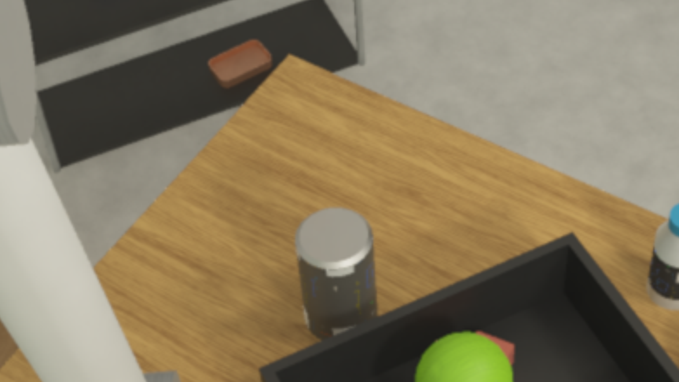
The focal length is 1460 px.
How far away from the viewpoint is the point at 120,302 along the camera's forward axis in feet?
4.409

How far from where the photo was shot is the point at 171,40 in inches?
112.24

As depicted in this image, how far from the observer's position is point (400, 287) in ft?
4.390

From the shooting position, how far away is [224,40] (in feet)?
9.267

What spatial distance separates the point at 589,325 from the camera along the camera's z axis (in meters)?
1.293

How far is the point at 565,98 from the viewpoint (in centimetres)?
269.2

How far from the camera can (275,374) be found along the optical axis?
1196 mm
